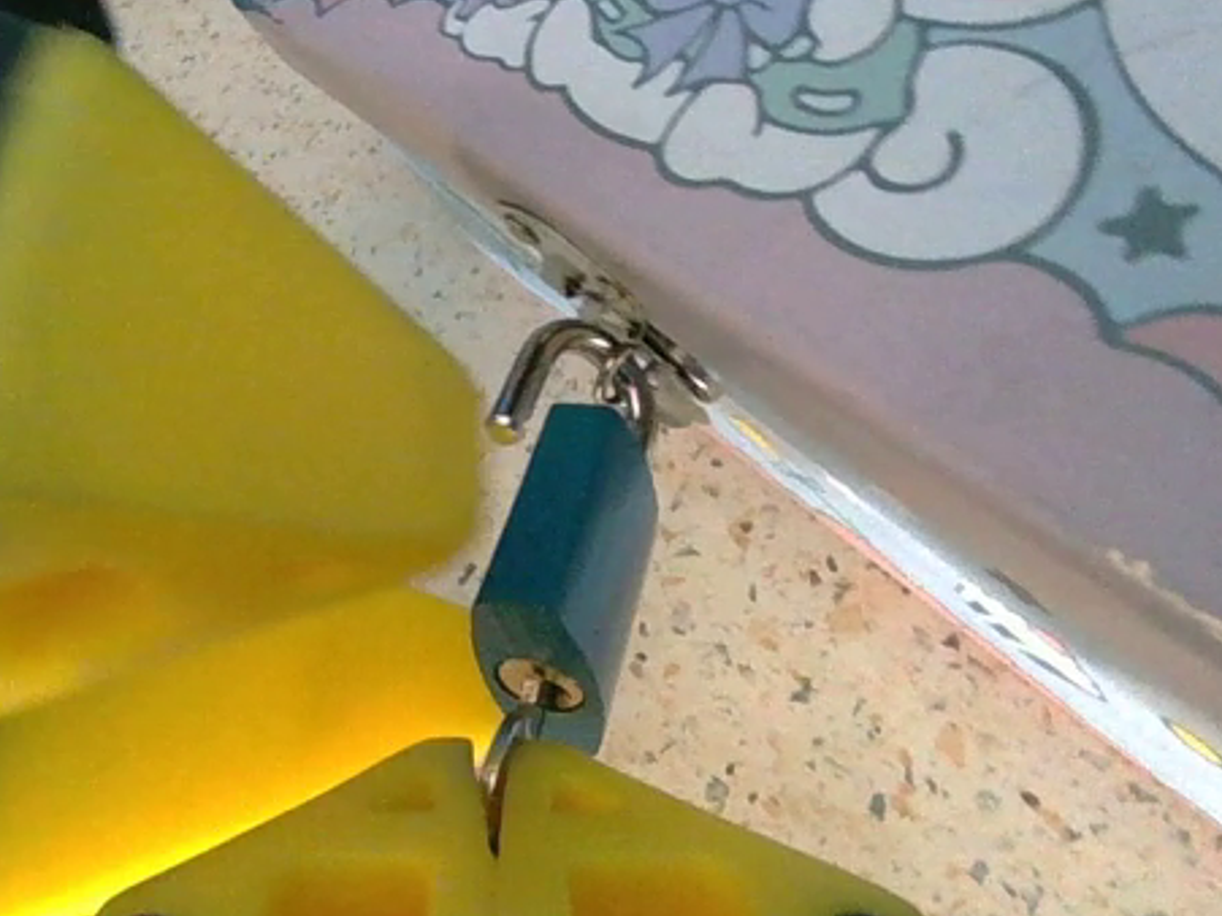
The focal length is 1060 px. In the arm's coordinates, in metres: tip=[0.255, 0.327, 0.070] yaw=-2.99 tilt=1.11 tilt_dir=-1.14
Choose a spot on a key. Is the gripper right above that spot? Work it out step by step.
Key: pixel (508, 730)
Going straight down, the gripper lands at: (499, 803)
Error right in the picture ≈ 0.001 m
Error up in the picture ≈ 0.007 m
Picture right, in the arm's axes = (cos(yaw), sin(yaw)) = (cos(-2.99), sin(-2.99)) = (-0.989, -0.151)
Picture up, in the arm's axes = (-sin(yaw), cos(yaw)) = (0.151, -0.989)
Move = error right * picture right + error up * picture up = 0.001 * (-0.989, -0.151) + 0.007 * (0.151, -0.989) = (0.000, -0.007) m
Goal = tip + move = (0.255, 0.327) + (0.000, -0.007) = (0.255, 0.320) m
Length of the move = sqrt(0.000^2 + (-0.007)^2) = 0.007 m
Lined up (within 0.02 m)? 0.007 < 0.02, so yes
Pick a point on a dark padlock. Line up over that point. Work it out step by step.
Dark padlock: pixel (567, 551)
Going straight down, the gripper lands at: (499, 803)
Error right in the picture ≈ 0.012 m
Error up in the picture ≈ 0.017 m
Picture right, in the arm's axes = (cos(yaw), sin(yaw)) = (cos(-2.99), sin(-2.99)) = (-0.989, -0.151)
Picture up, in the arm's axes = (-sin(yaw), cos(yaw)) = (0.151, -0.989)
Move = error right * picture right + error up * picture up = 0.012 * (-0.989, -0.151) + 0.017 * (0.151, -0.989) = (-0.009, -0.019) m
Goal = tip + move = (0.255, 0.327) + (-0.009, -0.019) = (0.246, 0.308) m
Length of the move = sqrt((-0.009)^2 + (-0.019)^2) = 0.021 m
Lined up to begin with (within 0.02 m)? 0.021 >= 0.02, so no
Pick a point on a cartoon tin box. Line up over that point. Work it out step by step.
Cartoon tin box: pixel (887, 153)
Going straight down, the gripper lands at: (499, 803)
Error right in the picture ≈ 0.045 m
Error up in the picture ≈ 0.042 m
Picture right, in the arm's axes = (cos(yaw), sin(yaw)) = (cos(-2.99), sin(-2.99)) = (-0.989, -0.151)
Picture up, in the arm's axes = (-sin(yaw), cos(yaw)) = (0.151, -0.989)
Move = error right * picture right + error up * picture up = 0.045 * (-0.989, -0.151) + 0.042 * (0.151, -0.989) = (-0.038, -0.048) m
Goal = tip + move = (0.255, 0.327) + (-0.038, -0.048) = (0.217, 0.279) m
Length of the move = sqrt((-0.038)^2 + (-0.048)^2) = 0.061 m
Lined up to begin with (within 0.02 m)? 0.061 >= 0.02, so no
